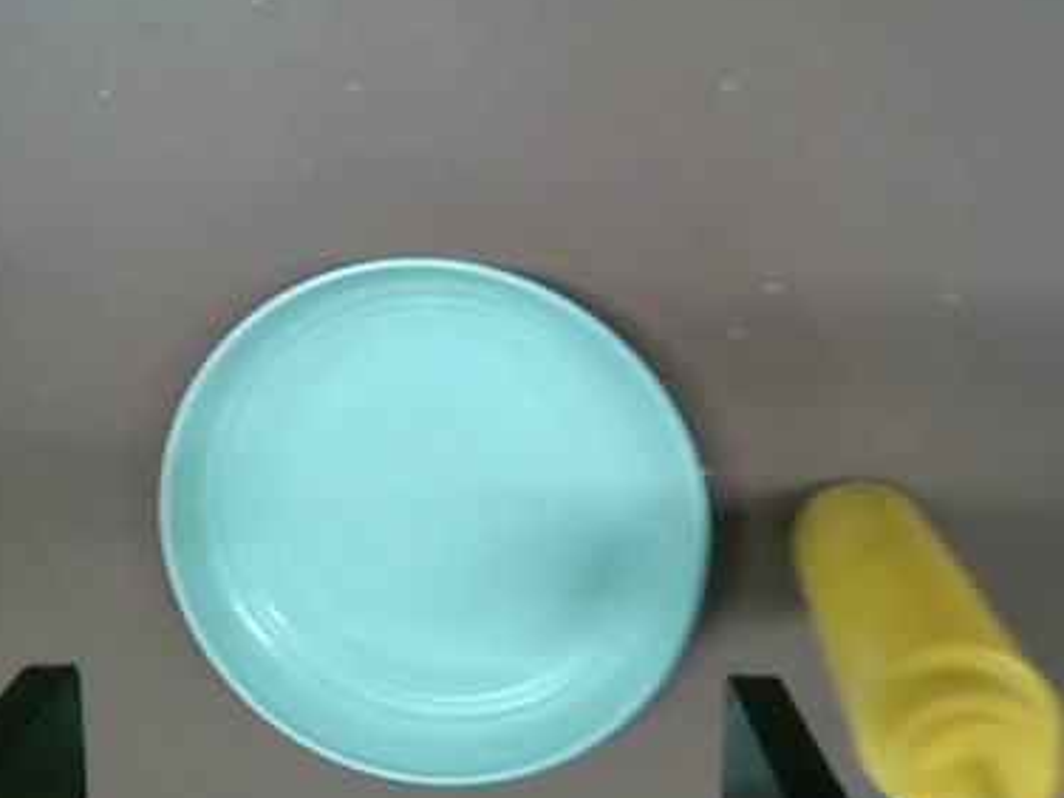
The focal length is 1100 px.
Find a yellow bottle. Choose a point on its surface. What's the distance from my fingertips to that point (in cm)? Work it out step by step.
Where the fingertips would meet: pixel (413, 698), depth ≈ 16.4 cm
Yellow bottle: pixel (926, 669), depth ≈ 26.1 cm
Ahead = object depth - fingertip depth = 26.1 - 16.4 = 9.7 cm
Right of the fingertips ≈ 11.7 cm
Down from the fingertips ≈ 2.9 cm
Total distance = √(ahead² + right² + down²) = √(9.7² + 11.7² + 2.9²) = 15.5 cm
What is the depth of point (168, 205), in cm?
41.2
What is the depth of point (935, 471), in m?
0.39
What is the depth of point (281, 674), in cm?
42.1
